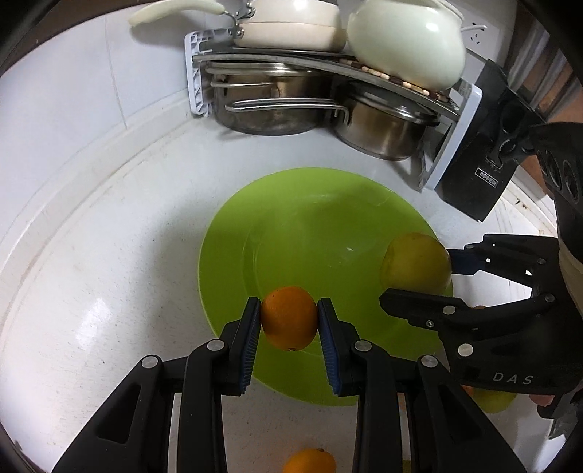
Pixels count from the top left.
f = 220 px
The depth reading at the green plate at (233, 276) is 6.4 inches.
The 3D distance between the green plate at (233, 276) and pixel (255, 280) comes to 0.7 inches.
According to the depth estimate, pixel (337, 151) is 11.7 inches from the camera.
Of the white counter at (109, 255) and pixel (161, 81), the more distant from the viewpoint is pixel (161, 81).
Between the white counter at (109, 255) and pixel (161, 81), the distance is 11.1 inches.
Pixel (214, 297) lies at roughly 5.8 inches from the camera.
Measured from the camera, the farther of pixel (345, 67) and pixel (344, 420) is pixel (345, 67).
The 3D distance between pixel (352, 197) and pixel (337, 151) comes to 4.4 inches.
